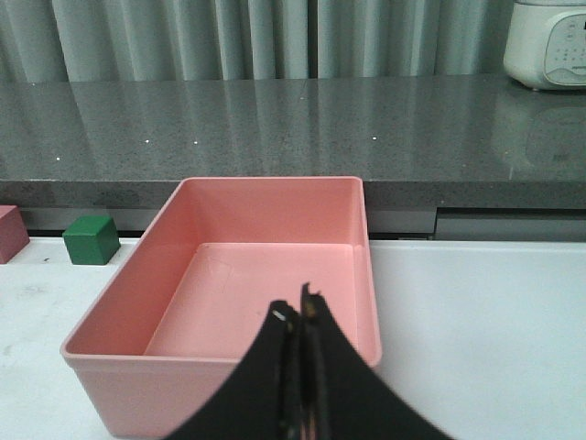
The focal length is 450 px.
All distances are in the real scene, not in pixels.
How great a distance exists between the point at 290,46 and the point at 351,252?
69.4cm

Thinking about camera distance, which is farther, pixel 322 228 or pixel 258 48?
pixel 258 48

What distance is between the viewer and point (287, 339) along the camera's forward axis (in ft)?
0.300

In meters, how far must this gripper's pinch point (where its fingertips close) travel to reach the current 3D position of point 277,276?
0.454

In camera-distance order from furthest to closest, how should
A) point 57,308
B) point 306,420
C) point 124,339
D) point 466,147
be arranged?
point 466,147, point 57,308, point 124,339, point 306,420

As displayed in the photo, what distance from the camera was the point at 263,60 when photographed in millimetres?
1148

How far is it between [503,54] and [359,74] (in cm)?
34.7

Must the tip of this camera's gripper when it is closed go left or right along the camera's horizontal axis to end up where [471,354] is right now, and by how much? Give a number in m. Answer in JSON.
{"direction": "right", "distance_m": 0.176}

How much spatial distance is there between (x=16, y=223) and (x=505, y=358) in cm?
64.3

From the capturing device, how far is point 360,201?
0.530 m

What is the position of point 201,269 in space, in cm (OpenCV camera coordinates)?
(-11.5, 7.8, 58.9)

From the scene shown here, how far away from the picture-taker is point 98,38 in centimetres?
119.3

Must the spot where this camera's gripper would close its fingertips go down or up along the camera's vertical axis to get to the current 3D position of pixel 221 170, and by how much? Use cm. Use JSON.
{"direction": "up", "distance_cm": 8.9}

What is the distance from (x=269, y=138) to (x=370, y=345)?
18.58 inches

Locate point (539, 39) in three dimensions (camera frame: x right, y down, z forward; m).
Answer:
(0.476, -0.323, 0.868)

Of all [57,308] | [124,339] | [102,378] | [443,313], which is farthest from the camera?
[57,308]

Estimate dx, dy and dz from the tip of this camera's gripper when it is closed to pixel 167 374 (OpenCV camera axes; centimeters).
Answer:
(-9.3, 8.9, 21.7)

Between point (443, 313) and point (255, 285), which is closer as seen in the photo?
point (443, 313)

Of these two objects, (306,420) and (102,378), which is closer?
(306,420)

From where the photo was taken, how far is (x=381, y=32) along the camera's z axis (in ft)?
3.570

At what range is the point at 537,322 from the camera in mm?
485

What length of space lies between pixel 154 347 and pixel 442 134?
54.6 centimetres

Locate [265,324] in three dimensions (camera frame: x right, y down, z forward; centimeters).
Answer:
(-0.5, 2.5, 9.8)

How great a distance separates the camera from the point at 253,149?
0.714 meters

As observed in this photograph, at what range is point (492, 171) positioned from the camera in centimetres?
60.7

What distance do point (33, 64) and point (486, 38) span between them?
115.6 centimetres

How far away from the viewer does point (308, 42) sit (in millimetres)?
1119
